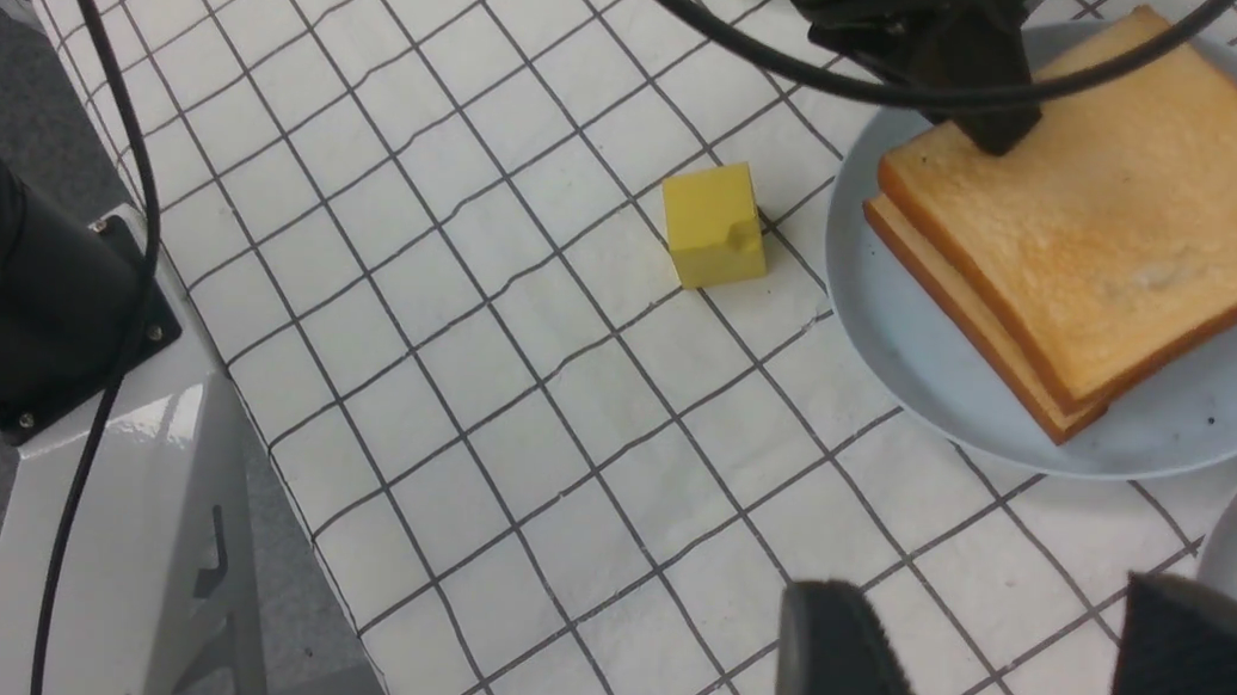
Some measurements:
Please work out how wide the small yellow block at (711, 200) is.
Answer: 3.5 centimeters
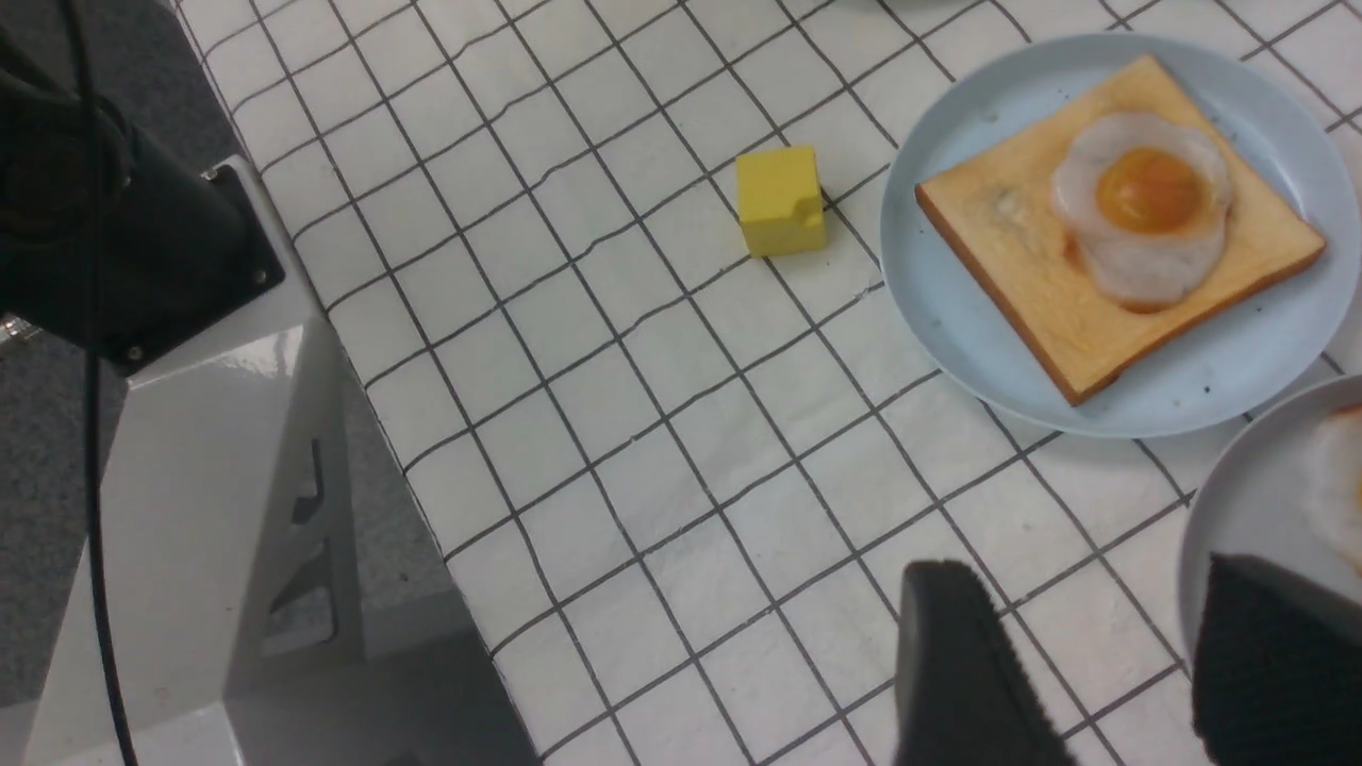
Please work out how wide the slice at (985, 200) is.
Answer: 11.5 centimeters
